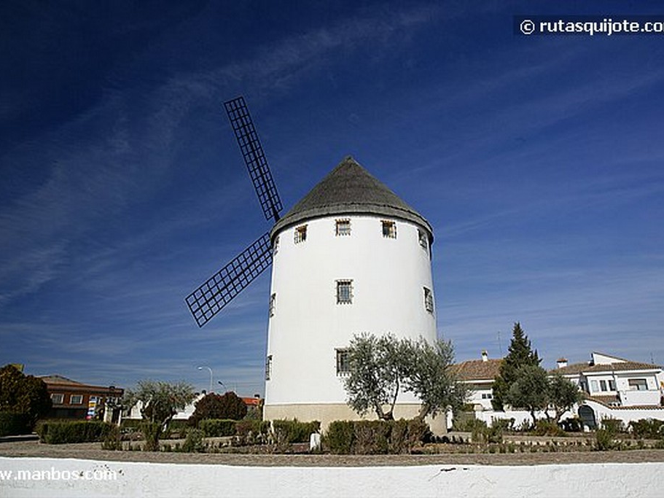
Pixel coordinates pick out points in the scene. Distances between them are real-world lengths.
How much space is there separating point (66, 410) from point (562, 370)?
53159 millimetres

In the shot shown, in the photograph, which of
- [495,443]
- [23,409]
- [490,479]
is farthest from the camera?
[23,409]

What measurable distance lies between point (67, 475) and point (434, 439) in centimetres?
1436

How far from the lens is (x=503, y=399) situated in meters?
38.5

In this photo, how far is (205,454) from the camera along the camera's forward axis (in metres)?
11.4

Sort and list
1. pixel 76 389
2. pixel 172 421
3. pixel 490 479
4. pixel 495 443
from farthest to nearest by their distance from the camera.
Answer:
pixel 76 389
pixel 172 421
pixel 495 443
pixel 490 479

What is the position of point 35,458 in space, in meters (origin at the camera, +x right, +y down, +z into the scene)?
(-6.57, 4.63, 10.47)

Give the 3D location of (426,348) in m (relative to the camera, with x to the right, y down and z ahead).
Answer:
(3.29, 3.49, 16.78)

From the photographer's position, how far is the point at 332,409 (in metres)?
19.7

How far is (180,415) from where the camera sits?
182 ft

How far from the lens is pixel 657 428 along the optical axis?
2241cm

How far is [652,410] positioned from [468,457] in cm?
2517

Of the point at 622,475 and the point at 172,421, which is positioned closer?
the point at 622,475

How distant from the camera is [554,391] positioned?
1098 inches

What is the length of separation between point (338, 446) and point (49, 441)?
11.3 meters

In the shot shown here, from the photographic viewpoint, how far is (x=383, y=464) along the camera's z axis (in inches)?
351

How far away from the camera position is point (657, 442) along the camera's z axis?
55.7 ft

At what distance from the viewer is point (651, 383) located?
146ft

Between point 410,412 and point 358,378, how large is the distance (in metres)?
4.97

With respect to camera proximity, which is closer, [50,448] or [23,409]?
[50,448]

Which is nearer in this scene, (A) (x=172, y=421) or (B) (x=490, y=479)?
(B) (x=490, y=479)

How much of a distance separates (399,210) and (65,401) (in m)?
47.3

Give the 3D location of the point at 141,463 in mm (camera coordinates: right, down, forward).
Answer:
(-3675, 4119, 9132)
